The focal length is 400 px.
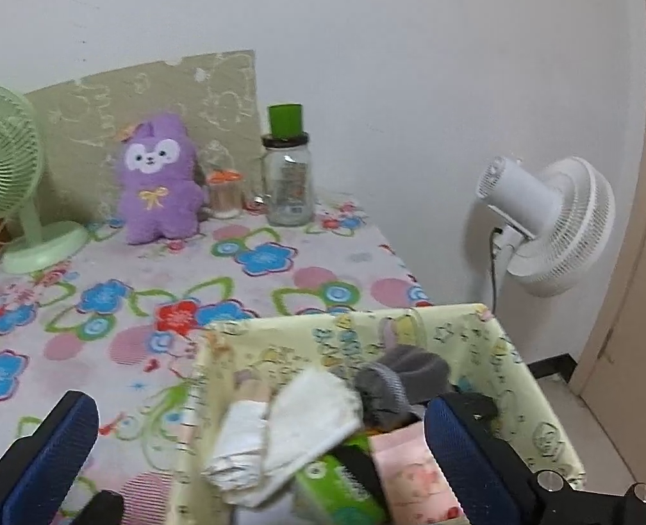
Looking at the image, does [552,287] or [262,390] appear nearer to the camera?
[262,390]

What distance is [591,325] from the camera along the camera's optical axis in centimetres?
113.4

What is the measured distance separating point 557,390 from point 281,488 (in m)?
1.376

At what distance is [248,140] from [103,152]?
0.892ft

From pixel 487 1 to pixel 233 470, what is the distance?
87.5 cm

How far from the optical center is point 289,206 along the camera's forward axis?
1.969 feet

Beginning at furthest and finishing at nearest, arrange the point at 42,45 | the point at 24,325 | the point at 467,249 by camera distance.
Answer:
the point at 467,249
the point at 42,45
the point at 24,325

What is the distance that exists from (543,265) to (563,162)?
8.84 inches

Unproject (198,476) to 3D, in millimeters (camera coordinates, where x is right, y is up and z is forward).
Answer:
(-57, -102, 162)

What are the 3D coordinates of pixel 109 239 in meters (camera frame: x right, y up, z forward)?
(-0.360, 0.043, 0.601)

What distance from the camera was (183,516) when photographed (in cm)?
13.3

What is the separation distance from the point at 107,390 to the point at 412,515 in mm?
282

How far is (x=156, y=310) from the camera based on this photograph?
422 millimetres

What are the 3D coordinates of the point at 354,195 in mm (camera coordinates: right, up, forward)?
(64, 132, 770)

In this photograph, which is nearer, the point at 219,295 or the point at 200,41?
the point at 219,295

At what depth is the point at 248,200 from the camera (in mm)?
716

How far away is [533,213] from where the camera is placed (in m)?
0.652

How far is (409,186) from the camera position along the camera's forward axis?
2.579 ft

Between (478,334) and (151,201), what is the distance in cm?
49.4

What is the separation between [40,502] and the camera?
5.8 cm

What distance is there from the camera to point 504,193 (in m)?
0.648

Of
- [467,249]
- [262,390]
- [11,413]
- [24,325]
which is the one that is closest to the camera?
[262,390]

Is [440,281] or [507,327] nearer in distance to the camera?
[440,281]
